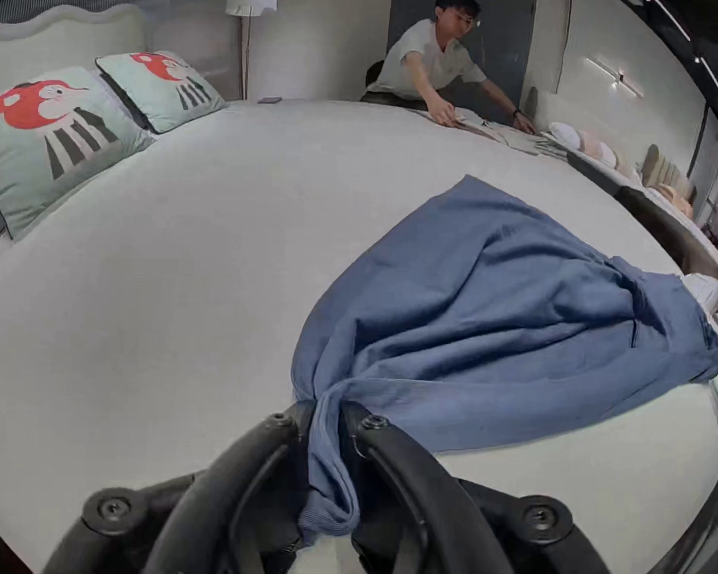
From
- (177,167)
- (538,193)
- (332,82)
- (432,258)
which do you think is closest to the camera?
(432,258)

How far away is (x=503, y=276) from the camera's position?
0.707ft

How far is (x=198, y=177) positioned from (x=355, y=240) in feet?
0.887

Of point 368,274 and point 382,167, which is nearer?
point 368,274

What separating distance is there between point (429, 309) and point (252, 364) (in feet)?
0.387

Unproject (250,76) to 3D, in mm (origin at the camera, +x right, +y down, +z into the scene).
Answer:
(-953, -1956, 1935)

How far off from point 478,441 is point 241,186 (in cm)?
35.8

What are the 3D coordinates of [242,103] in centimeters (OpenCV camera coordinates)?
(-47.4, -78.0, 92.8)

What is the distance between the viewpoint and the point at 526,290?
0.199m

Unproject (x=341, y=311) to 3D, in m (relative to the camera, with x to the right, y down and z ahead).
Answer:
(-0.011, 0.016, 0.178)

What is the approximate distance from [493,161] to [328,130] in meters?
0.381

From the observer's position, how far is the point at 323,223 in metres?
0.266

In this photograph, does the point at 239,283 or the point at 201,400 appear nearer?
the point at 201,400

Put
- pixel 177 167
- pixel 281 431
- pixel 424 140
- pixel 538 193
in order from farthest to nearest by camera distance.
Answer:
pixel 424 140
pixel 538 193
pixel 177 167
pixel 281 431

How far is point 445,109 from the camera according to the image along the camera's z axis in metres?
0.812

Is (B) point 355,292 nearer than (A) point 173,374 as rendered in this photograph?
No

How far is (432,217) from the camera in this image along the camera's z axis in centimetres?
27.8

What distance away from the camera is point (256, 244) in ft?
0.766

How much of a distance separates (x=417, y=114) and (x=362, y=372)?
1081 millimetres

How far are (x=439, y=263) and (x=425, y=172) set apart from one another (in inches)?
10.10

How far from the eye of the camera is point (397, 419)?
5.18 inches

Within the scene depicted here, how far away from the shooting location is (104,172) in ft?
1.185

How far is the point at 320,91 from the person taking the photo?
2123 millimetres
